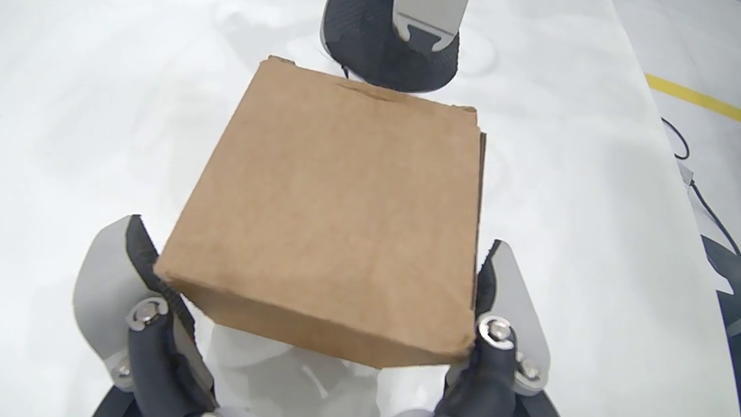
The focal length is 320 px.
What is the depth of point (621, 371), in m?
0.164
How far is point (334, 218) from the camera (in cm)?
8.8
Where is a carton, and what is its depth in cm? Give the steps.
Location: (340, 215)
Edges: (199, 179), (477, 252)
Apparent size = sqrt((477 - 199)**2 + (252 - 179)**2) = 287 px
Actual size ~ 8.1 cm
Distance = focal length * actual size / apparent size = 320 * 8.1 / 287 = 9.0 cm
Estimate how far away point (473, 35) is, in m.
0.273
